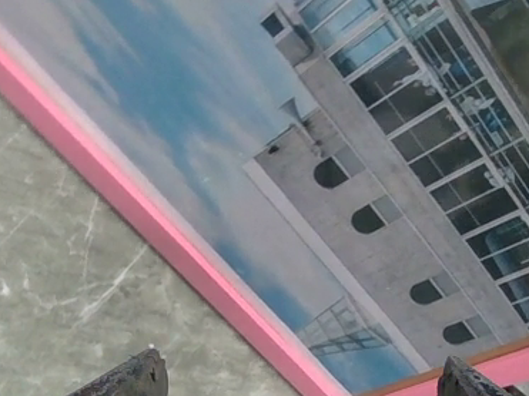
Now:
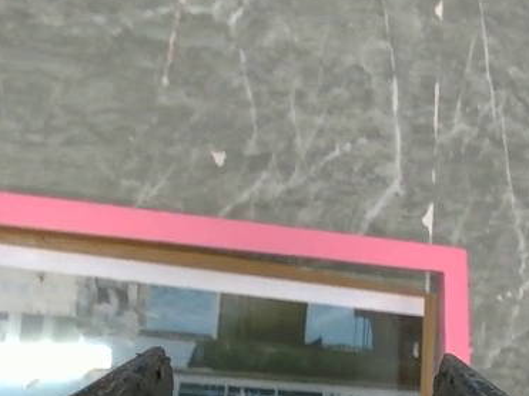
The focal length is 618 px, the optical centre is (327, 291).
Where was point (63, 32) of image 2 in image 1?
out of view
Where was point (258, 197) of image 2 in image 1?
hidden
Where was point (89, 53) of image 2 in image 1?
out of view
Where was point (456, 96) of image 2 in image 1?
hidden
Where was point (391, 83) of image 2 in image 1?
out of view
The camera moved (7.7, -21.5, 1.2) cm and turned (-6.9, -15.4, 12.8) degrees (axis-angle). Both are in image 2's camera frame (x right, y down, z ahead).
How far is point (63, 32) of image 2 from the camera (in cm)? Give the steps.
In image 1: out of view, so can't triangulate
Depth ~ 43.1 cm
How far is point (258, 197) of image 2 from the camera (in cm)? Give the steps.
In image 1: hidden, so can't triangulate
Depth ~ 46.3 cm
